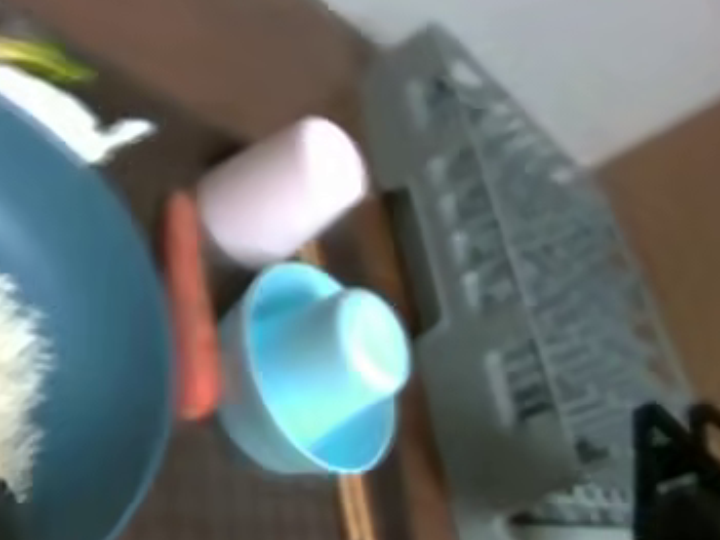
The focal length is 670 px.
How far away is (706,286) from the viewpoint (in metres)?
0.967

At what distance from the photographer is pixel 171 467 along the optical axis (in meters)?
0.308

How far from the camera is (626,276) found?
36.98 inches

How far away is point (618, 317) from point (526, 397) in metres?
0.451

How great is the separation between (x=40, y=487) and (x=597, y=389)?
1.864 feet

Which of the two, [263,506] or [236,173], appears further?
[236,173]

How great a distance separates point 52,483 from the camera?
0.782ft

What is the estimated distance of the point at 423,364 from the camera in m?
0.544

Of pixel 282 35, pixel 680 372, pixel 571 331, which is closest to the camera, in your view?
pixel 282 35

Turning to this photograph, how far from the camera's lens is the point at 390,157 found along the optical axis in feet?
2.083

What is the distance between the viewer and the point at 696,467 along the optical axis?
1.203 feet

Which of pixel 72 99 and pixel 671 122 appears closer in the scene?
pixel 72 99

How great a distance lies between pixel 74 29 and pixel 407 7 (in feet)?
1.502

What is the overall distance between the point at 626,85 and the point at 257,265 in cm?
75.3

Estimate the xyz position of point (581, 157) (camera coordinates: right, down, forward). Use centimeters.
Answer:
(35.7, -18.3, 109.7)

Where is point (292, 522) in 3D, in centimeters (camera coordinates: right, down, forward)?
(-3.7, 13.6, 35.4)

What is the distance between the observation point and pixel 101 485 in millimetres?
234

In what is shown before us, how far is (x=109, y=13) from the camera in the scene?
42.6cm

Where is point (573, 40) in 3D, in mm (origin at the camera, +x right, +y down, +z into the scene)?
(272, -294, 867)

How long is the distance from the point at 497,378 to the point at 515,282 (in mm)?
76

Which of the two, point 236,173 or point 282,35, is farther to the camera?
point 282,35

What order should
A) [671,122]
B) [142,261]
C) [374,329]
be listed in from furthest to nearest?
[671,122], [374,329], [142,261]

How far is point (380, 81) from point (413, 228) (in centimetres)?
17.6
